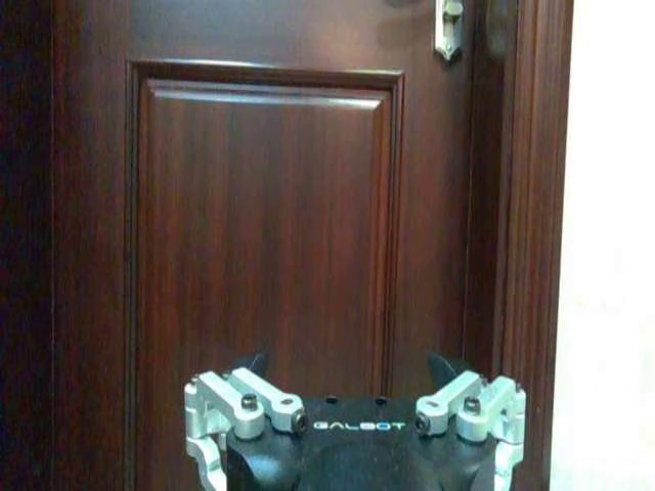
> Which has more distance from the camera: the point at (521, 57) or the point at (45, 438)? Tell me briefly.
the point at (45, 438)
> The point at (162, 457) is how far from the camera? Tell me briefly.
It's roughly 21.4 in from the lens.
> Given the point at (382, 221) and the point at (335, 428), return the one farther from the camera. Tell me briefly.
I'd go with the point at (382, 221).
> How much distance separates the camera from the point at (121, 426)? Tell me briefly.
Close to 21.2 in.
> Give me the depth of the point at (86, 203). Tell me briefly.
I'd say 20.6 in.
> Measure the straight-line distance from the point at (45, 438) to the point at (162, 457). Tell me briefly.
They're about 6.9 in apart.
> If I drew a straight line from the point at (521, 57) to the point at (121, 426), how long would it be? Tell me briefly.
Estimated: 28.8 in.
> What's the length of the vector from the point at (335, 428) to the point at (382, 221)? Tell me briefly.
They're about 17.1 in apart.
